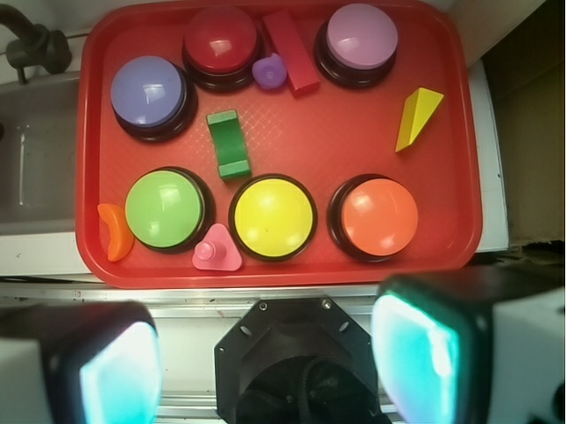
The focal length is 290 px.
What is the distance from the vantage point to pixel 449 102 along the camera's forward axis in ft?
1.01

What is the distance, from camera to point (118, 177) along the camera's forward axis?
12.05 inches

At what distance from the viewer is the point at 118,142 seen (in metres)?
0.31

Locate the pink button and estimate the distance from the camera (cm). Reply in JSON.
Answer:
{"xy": [359, 34], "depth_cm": 28.5}

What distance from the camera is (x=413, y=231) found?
0.886 ft

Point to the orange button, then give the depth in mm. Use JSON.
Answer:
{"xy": [378, 216], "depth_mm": 270}

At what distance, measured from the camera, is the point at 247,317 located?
0.28 metres

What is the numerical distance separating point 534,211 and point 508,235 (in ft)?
0.12

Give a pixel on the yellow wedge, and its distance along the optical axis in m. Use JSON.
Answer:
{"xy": [416, 117], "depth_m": 0.283}

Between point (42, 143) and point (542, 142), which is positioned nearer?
point (542, 142)

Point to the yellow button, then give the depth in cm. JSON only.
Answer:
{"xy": [272, 216], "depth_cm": 27.1}

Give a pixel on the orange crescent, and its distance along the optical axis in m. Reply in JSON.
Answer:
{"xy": [115, 231], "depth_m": 0.292}

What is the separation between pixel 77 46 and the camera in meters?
0.32

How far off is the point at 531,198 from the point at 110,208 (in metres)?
0.44

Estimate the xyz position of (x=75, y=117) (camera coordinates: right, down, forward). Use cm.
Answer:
(-21.6, -11.1, 31.1)

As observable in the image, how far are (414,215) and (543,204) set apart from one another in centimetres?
13.9

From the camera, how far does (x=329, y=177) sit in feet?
1.00

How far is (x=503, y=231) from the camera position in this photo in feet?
1.00

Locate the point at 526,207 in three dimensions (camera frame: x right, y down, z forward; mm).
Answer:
(274, -10, 288)

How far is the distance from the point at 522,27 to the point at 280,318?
38.2 centimetres
